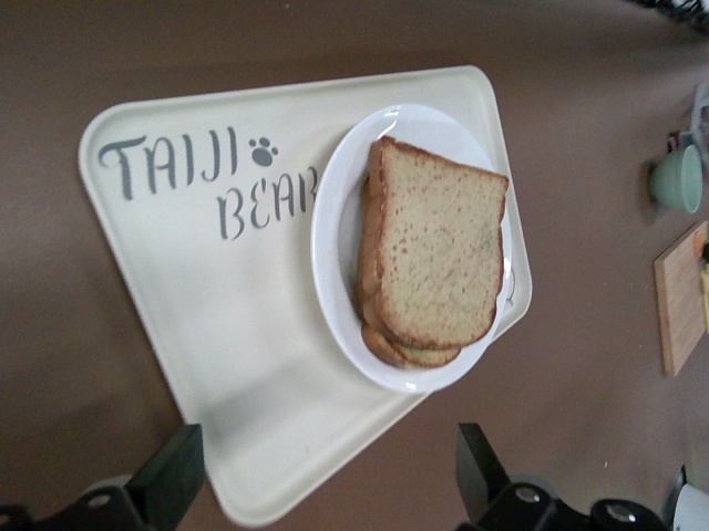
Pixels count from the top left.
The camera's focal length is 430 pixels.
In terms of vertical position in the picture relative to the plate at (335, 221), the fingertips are further down.
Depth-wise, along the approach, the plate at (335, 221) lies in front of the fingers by 0.156 metres.
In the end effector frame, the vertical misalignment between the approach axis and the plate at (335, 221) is 0.084 metres up.
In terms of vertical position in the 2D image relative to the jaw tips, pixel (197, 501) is further down.
